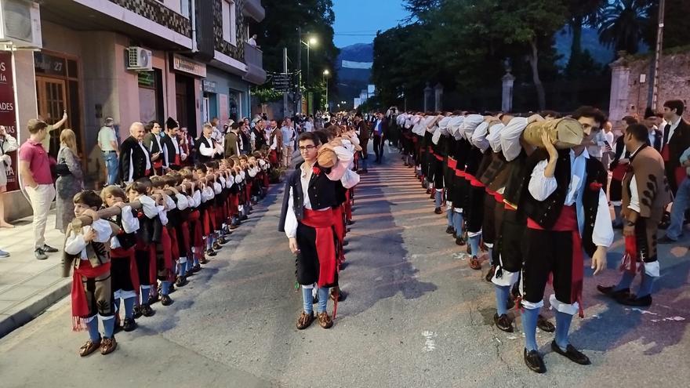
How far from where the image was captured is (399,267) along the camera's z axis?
6.97m

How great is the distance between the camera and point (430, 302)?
18.6 ft

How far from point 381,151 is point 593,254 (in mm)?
17524

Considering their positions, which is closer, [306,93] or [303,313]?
[303,313]

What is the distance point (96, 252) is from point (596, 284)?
5.24 meters

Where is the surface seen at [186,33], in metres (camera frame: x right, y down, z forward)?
(-5.06, -5.12, 17.31)

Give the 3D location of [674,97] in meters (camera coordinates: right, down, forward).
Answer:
(14.31, -4.18, 23.56)

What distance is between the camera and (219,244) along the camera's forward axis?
8.38 meters

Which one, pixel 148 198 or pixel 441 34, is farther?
pixel 441 34

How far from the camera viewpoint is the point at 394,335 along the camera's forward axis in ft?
16.0

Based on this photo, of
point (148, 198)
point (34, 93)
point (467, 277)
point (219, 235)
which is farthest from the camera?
point (34, 93)

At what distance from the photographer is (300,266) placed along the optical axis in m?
5.09

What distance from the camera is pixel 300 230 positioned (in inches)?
200

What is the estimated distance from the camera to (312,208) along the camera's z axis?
16.5 feet

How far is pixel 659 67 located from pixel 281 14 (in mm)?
28613

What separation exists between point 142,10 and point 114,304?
10998mm

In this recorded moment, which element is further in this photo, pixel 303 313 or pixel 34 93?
pixel 34 93

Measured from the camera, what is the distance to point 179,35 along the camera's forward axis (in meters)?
16.5

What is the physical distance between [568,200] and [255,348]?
2.81 m

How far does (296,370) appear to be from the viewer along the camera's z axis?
14.0ft

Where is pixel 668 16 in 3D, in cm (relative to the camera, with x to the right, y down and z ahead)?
(1818, -1000, 3052)

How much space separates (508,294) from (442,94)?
34670 millimetres

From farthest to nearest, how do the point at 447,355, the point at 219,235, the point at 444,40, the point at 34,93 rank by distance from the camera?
the point at 444,40
the point at 34,93
the point at 219,235
the point at 447,355
